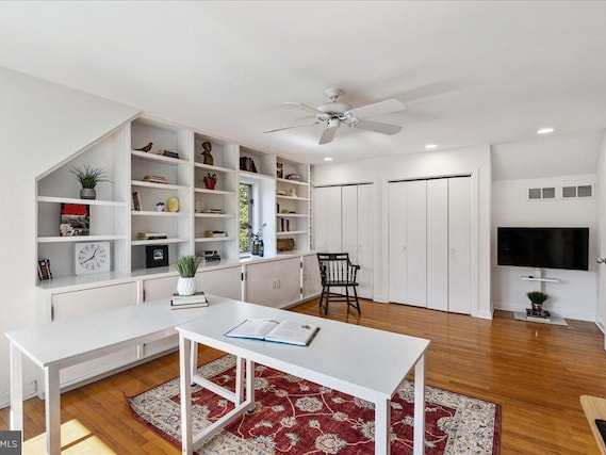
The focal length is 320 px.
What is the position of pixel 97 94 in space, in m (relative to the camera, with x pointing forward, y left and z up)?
(2.57, 1.71, 1.11)

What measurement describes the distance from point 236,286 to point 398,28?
303 centimetres

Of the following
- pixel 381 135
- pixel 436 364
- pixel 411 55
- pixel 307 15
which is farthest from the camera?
pixel 381 135

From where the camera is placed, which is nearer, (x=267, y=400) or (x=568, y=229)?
(x=267, y=400)

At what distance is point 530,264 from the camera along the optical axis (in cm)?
443

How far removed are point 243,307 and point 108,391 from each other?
132cm

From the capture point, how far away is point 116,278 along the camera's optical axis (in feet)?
8.69

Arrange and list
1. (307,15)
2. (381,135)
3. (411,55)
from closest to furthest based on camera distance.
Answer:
1. (307,15)
2. (411,55)
3. (381,135)

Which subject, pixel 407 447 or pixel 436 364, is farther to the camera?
pixel 436 364

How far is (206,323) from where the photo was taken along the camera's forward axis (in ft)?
5.88

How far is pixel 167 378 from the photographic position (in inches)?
102

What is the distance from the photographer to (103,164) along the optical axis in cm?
295

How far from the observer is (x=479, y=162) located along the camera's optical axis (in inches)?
173

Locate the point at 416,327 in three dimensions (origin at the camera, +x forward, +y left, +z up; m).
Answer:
(3.98, -1.39, -1.23)

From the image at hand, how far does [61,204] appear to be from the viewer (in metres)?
2.67

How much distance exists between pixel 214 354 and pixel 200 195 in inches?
76.6

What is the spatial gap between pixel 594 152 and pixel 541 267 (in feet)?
5.04

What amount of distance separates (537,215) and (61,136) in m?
5.63

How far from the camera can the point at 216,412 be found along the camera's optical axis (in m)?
2.14

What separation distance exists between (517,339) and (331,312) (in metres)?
2.19

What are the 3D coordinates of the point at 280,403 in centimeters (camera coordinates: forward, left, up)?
(229, 16, -127)

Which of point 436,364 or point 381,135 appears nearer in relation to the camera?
point 436,364

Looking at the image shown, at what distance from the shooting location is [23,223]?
2.26m
